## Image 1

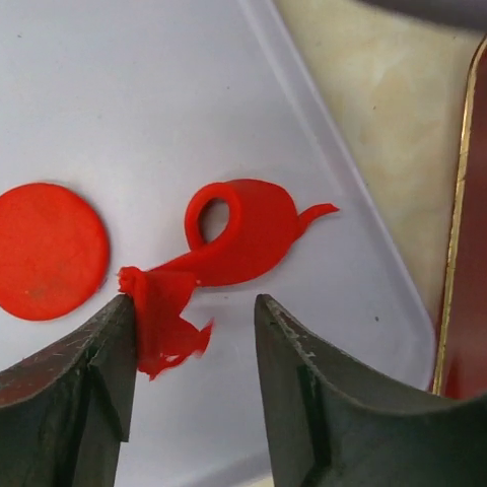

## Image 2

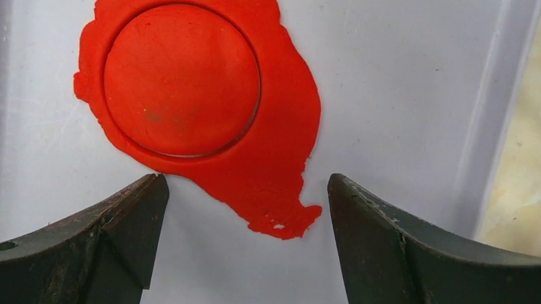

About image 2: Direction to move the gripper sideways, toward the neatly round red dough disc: left.
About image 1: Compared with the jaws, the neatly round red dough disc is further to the left in the image.
